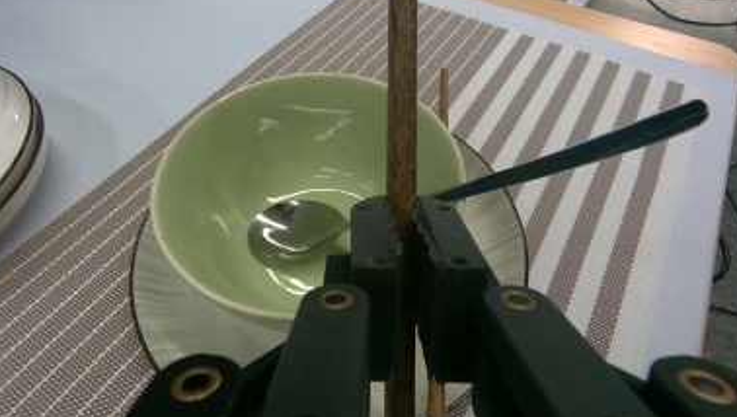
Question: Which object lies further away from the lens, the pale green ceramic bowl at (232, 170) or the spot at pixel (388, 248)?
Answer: the pale green ceramic bowl at (232, 170)

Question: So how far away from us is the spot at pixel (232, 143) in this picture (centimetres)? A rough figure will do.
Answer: 20 centimetres

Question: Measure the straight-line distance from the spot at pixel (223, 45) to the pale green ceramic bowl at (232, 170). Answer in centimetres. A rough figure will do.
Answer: 18 centimetres

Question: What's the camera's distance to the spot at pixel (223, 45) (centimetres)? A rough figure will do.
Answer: 34 centimetres

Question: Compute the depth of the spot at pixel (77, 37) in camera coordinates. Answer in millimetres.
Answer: 347 millimetres

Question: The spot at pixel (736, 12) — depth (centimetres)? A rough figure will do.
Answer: 156 centimetres

